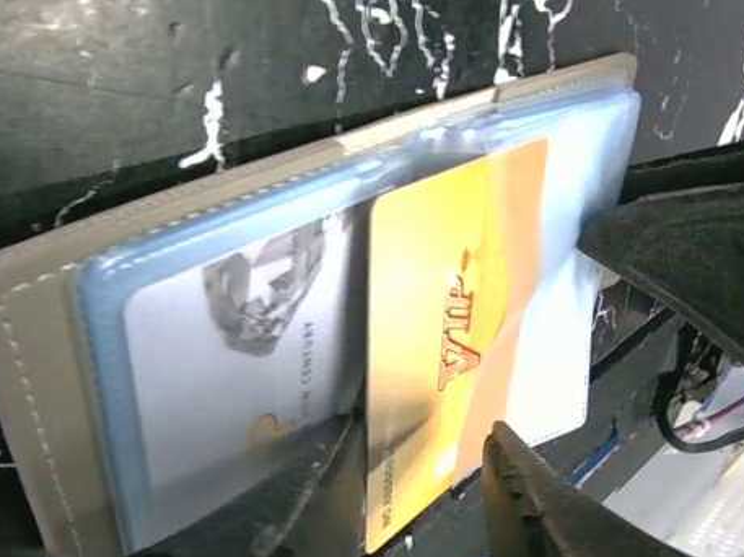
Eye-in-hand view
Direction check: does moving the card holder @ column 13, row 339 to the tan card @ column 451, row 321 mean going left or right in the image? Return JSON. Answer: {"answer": "right"}
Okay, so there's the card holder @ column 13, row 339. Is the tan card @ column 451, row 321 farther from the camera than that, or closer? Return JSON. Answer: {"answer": "farther"}
